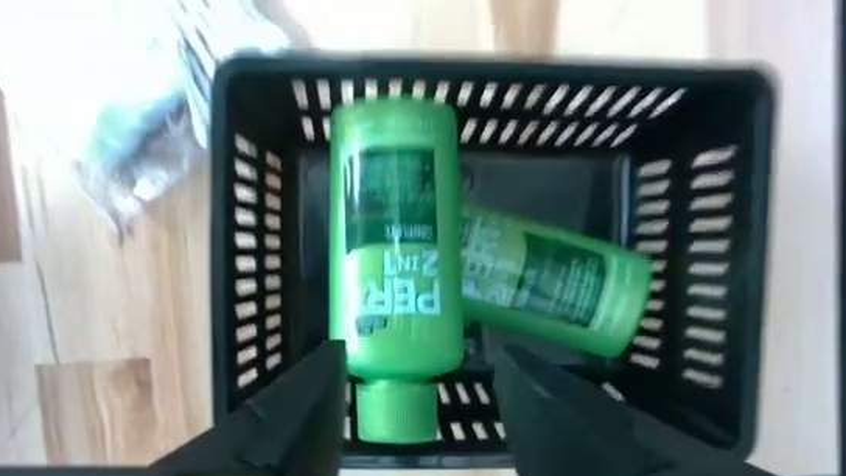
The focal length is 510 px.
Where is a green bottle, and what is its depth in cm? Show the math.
Location: (395, 305)
Opposite edges: (396, 98), (396, 442)
Size in pixels = 442 - 98 = 344 px
Physical size ~ 9.7 cm
Depth = focal length * physical size / size in pixels = 510 * 9.7 / 344 = 14.4 cm
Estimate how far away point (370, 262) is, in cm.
14.3
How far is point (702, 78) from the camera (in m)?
0.141
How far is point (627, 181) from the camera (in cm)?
19.4
